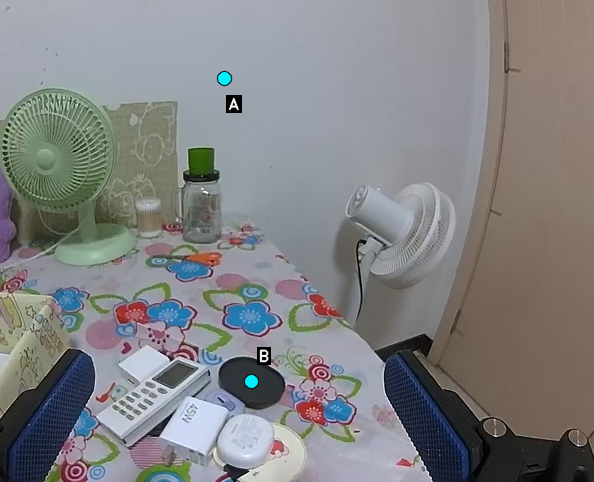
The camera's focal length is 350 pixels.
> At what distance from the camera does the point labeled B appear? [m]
0.333 metres, roughly.
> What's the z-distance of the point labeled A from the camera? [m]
Its depth is about 0.699 metres.
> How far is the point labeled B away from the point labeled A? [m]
Roughly 0.634 metres in a straight line.
